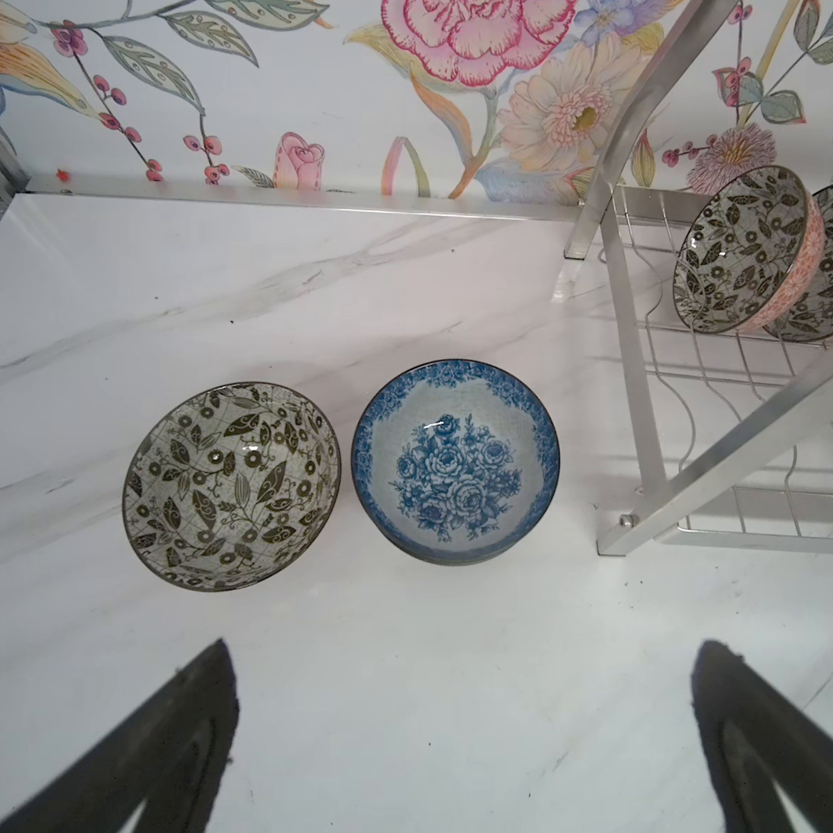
Give me the side offset to the blue-and-white bowl @ column 456, row 449, measured from the fingertips. (in millimeters) A rough figure will do. Write numbers in words.
=> Left by seven millimetres
Should the end effector go left or right so it's aligned with the grey patterned bowl @ column 230, row 493?
=> Left
